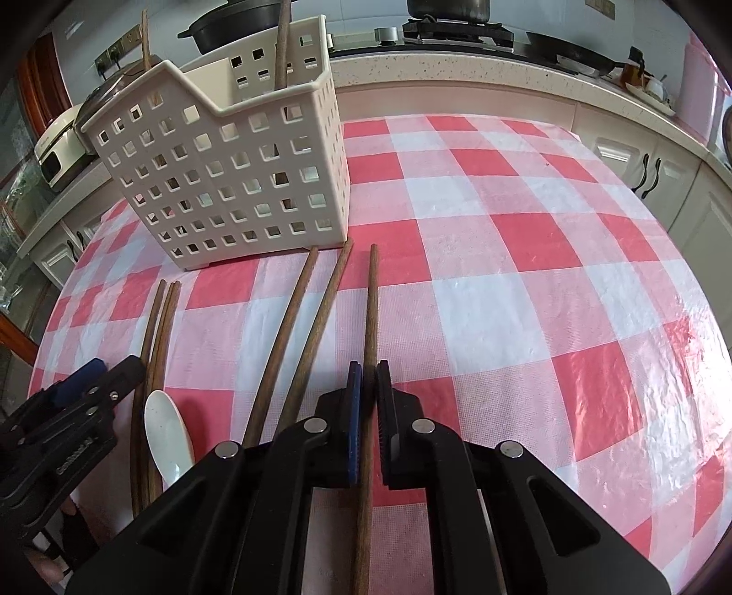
* **the surface at (x=299, y=122) depth:** 10.9 centimetres
* **the surface at (x=422, y=382) camera range:** 12.6 centimetres
* **the surface at (x=289, y=324) depth estimate:** 15.1 centimetres
